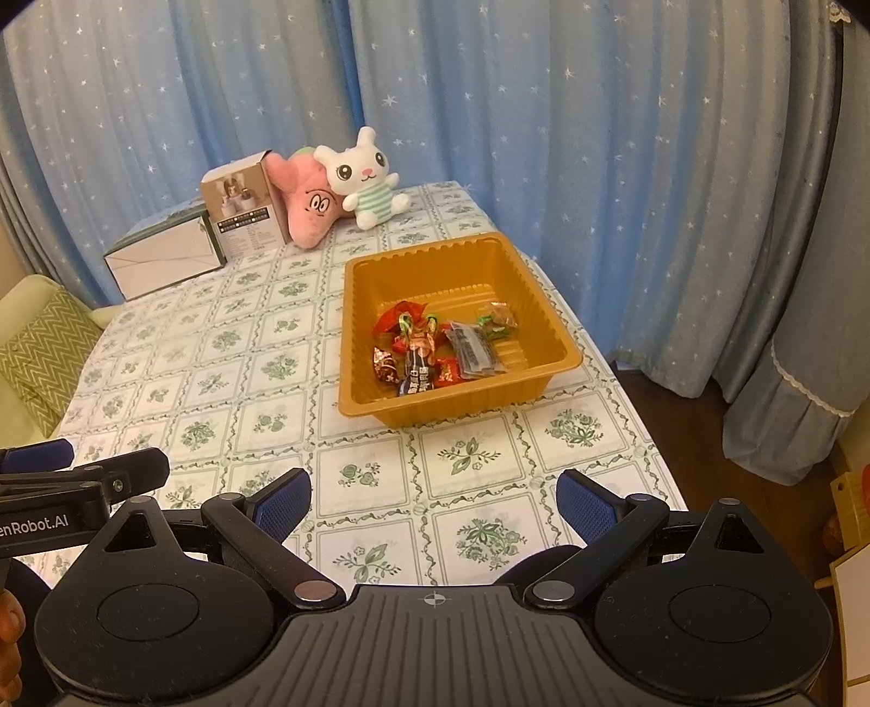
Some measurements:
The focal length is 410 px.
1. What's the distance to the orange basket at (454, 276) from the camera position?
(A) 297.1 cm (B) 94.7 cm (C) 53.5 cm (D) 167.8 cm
C
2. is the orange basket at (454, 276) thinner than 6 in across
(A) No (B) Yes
A
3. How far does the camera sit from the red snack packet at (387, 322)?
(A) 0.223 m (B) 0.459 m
B
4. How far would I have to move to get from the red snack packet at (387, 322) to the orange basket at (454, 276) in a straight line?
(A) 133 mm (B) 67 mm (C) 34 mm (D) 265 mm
A
